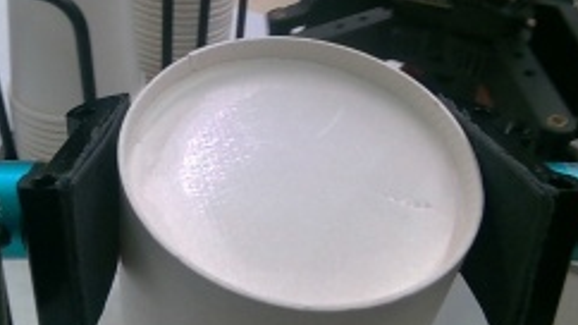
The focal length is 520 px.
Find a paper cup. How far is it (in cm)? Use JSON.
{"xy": [299, 168], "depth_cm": 8.3}
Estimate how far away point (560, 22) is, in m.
0.180
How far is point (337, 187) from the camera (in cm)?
8.1
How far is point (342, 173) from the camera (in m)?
0.083
